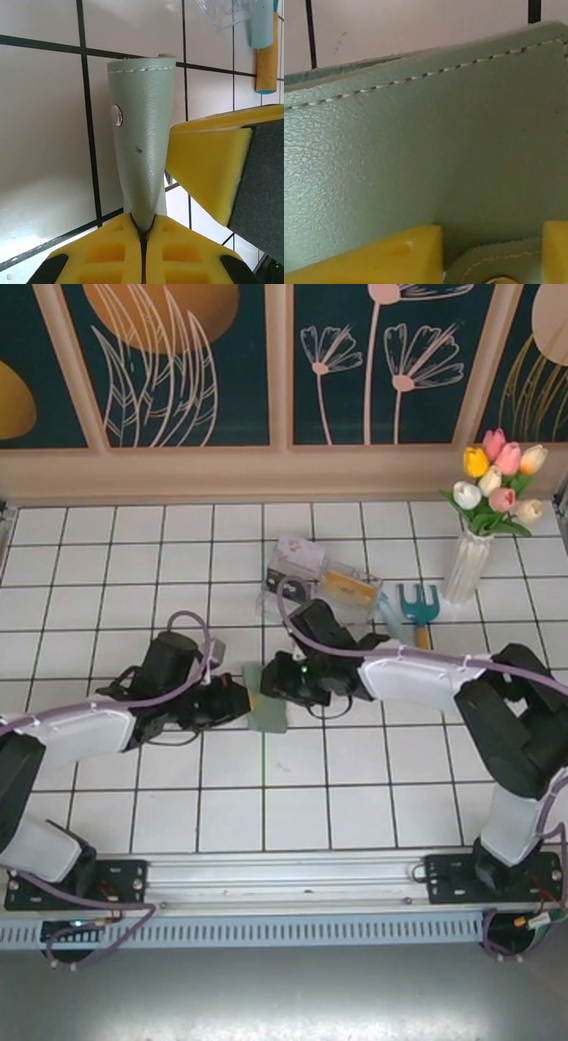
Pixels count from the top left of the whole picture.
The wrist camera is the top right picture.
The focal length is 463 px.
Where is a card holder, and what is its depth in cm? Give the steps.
Pixel: (413, 142)
Endpoints: (417, 52), (458, 255)
Span in pixels = sqrt((458 - 417)^2 + (255 - 52)^2) = 207 px
True span: about 4.1 cm
Distance = focal length * true span / span in pixels = 463 * 4.1 / 207 = 9.2 cm
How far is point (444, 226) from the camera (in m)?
0.090
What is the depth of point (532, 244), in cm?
9.1
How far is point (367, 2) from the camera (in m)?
0.159
